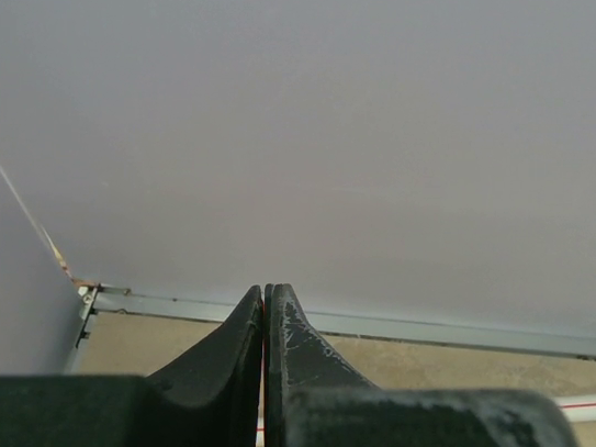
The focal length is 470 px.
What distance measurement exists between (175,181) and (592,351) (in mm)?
497

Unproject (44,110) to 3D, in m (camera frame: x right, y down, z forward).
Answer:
(-0.181, -0.081, 0.334)

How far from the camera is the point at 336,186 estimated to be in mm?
367

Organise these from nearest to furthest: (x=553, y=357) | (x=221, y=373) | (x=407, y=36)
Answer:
(x=221, y=373) < (x=407, y=36) < (x=553, y=357)

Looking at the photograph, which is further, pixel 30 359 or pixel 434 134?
pixel 30 359

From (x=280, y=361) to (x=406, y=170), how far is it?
28.3 centimetres

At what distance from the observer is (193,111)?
322 millimetres

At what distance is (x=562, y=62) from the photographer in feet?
0.863

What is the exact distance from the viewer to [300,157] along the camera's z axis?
1.136ft

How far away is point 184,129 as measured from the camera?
13.19 inches

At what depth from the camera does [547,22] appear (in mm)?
245

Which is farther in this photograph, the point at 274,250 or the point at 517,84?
the point at 274,250

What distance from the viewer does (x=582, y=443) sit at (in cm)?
48.1

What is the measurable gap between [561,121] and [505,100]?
0.041 meters

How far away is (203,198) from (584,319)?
0.413 meters

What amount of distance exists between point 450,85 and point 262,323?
0.229 m

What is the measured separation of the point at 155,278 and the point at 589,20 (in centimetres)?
44.1

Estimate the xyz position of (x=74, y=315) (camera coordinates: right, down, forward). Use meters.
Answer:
(-0.257, 0.106, 0.539)

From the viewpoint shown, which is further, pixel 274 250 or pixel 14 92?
pixel 274 250

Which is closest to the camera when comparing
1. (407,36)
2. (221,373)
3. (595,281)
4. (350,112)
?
(221,373)

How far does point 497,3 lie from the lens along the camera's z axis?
0.790ft

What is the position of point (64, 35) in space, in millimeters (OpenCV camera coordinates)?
(-143, -115, 284)

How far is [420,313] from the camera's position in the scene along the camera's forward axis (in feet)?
1.697
